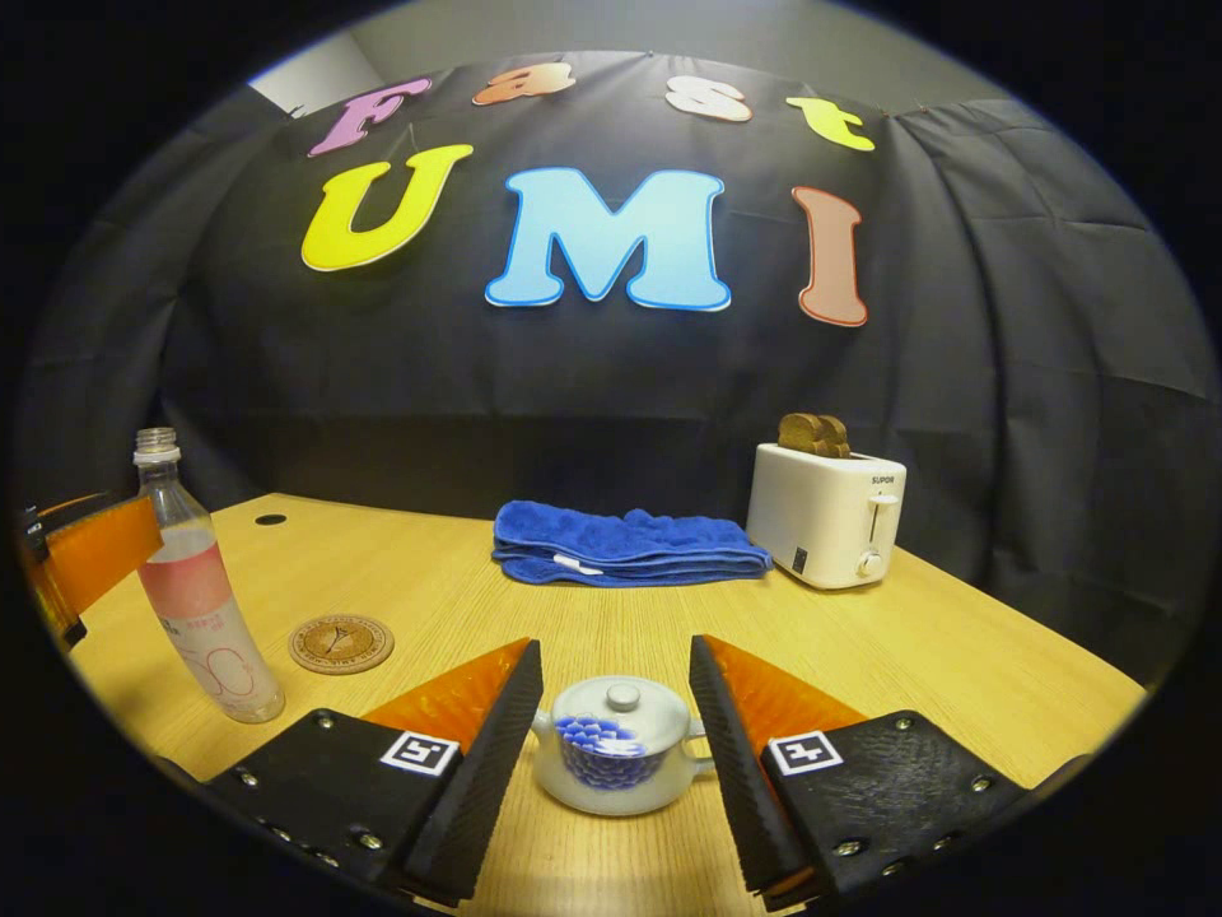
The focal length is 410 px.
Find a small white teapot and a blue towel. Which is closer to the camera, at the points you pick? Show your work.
Small white teapot: pixel (618, 766), depth ≈ 11.1 cm
Blue towel: pixel (646, 549), depth ≈ 46.1 cm
Compare the depths: 11.1 < 46.1
Answer: small white teapot
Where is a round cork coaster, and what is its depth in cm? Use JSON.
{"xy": [340, 645], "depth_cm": 23.4}
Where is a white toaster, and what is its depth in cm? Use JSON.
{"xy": [826, 501], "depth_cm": 40.1}
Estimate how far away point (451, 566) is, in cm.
43.1
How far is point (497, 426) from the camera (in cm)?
59.8
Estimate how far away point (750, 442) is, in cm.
61.8
